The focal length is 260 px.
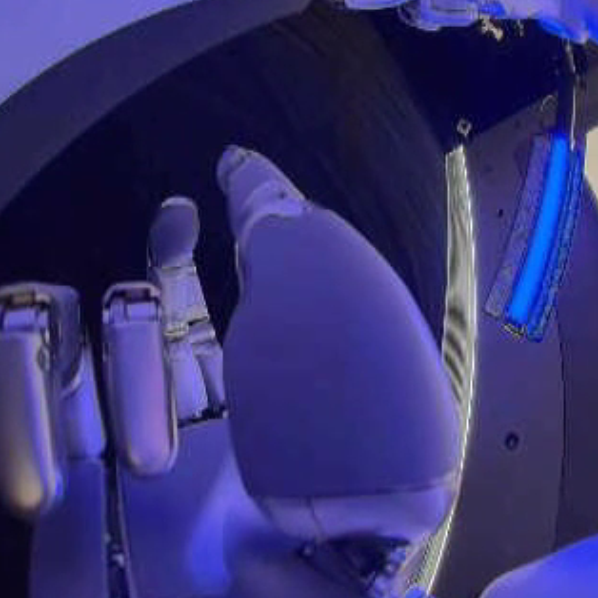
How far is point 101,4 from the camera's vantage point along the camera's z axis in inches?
3.87

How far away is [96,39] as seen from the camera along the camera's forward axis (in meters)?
0.119

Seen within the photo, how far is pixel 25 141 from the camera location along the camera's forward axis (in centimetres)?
11.5

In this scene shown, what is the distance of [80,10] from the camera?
0.279 feet

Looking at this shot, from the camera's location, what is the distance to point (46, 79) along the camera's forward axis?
0.100 m

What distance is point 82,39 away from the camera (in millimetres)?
106

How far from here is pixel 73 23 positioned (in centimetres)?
8.8
